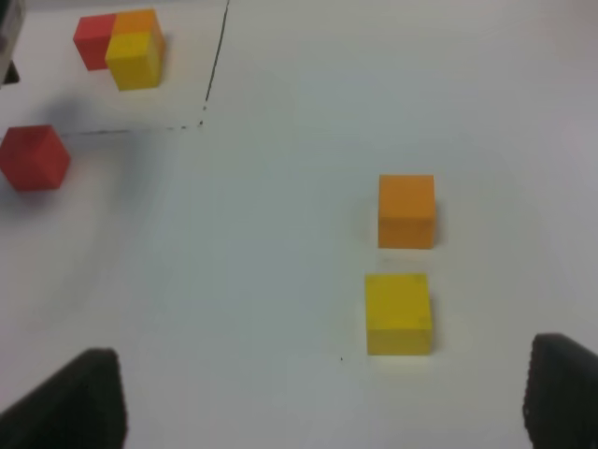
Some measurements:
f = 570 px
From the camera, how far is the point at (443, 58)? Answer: 57.4 centimeters.
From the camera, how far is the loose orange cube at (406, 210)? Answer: 40.4 centimeters.
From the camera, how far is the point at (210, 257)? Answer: 44.6 centimeters.
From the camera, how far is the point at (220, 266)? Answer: 44.1 centimeters.
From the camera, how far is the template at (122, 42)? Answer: 56.5 centimeters.
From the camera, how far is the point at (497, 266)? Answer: 41.9 centimeters.
